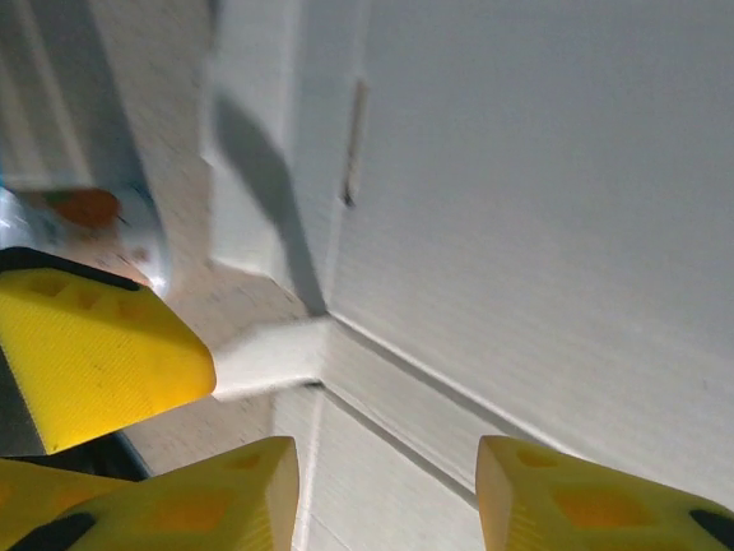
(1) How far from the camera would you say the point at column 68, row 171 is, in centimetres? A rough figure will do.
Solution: 37 centimetres
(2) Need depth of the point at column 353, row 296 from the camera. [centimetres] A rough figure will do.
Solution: 18 centimetres
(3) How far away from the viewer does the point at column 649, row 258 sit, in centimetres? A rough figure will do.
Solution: 11 centimetres
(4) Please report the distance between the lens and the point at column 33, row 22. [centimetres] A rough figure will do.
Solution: 36 centimetres
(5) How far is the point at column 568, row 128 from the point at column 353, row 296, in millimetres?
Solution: 95 millimetres
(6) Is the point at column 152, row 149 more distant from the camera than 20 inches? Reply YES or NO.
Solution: NO
